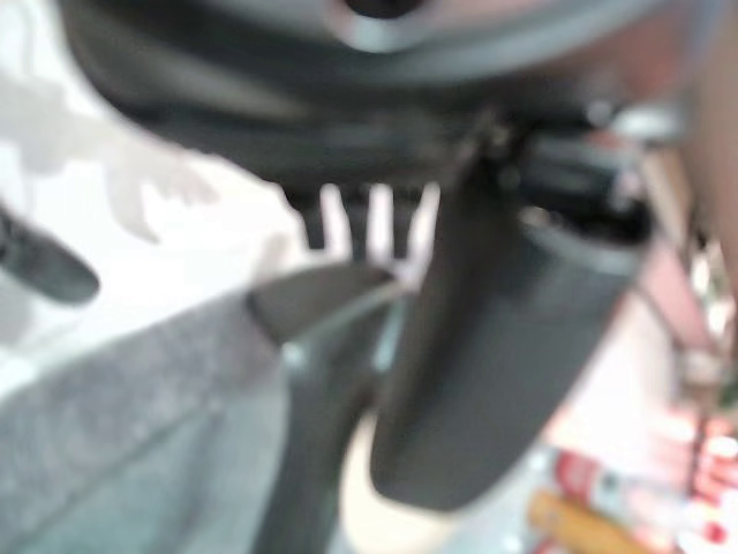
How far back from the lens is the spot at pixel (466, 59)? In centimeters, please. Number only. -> 4.0
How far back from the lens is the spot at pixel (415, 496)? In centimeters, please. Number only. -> 10.1
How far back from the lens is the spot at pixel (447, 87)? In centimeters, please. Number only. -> 4.3
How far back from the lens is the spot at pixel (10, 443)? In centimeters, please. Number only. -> 35.8
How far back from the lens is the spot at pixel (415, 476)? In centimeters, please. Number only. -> 9.5
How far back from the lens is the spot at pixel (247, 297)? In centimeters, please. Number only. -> 50.0
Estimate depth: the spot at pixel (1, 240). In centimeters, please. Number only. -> 34.7
